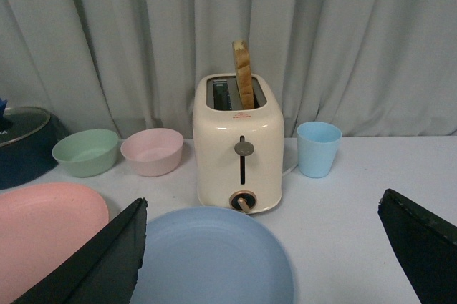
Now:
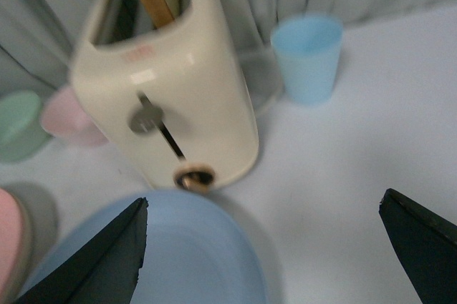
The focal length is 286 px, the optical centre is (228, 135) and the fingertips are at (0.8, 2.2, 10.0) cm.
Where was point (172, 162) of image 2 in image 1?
[236, 184]
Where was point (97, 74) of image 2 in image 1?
[216, 120]
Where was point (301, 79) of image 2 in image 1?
[312, 158]
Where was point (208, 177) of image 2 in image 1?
[251, 203]
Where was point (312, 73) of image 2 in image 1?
[320, 155]
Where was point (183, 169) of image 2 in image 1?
[240, 192]
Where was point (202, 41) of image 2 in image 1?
[275, 118]
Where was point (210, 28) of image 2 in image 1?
[278, 113]
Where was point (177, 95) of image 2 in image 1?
[259, 143]
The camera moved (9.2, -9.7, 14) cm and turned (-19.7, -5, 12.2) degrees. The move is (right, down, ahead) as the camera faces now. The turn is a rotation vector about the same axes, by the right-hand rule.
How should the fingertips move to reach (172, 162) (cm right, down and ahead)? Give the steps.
In image 1: (236, 184)
Lens distortion: small
With the camera's turn undone = (236, 184) rotated by (19.7, 5, -12.2) degrees = (261, 80)
Disparity in x = 261 - 172 = 89 px
Pixels from centre = 261 - 228 = 33 px
Depth = (focal length × move right - pixels from centre × move ahead) / disparity = (286 × 9.2 - 33 × 14) / 89 = (2631.2 - 462) / 89 = 2169.2 / 89 = 24.4 cm
Right of the camera = (x - centre x) × depth / focal length = (172 - 228) × 24.4 / 286 = -4.8 cm
Down from the camera = (y - centre y) × depth / focal length = (162 - 135) × 24.4 / 286 = 2.3 cm
Offset = (right, down, depth) - fingertips = (-4.8, 2.3, 24.4) - (0.8, 2.2, 10.0) = (-5.6, 0.1, 14.4) cm
If I closed now, would that point be between the fingertips? no
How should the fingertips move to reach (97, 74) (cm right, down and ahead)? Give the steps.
In image 1: (216, 120)
Lens distortion: small
With the camera's turn undone = (216, 120) rotated by (19.7, 5, -12.2) degrees = (227, 17)
Disparity in x = 227 - 97 = 130 px
Pixels from centre = 227 - 228 = -1 px
Depth = (focal length × move right - pixels from centre × move ahead) / disparity = (286 × 9.2 - (-1) × 14) / 130 = (2631.2 - (-14)) / 130 = 2645.2 / 130 = 20.3 cm
Right of the camera = (x - centre x) × depth / focal length = (97 - 228) × 20.3 / 286 = -9.3 cm
Down from the camera = (y - centre y) × depth / focal length = (74 - 135) × 20.3 / 286 = -4.3 cm
Offset = (right, down, depth) - fingertips = (-9.3, -4.3, 20.3) - (0.8, 2.2, 10.0) = (-10.1, -6.5, 10.3) cm
If I closed now, would that point be between the fingertips? no
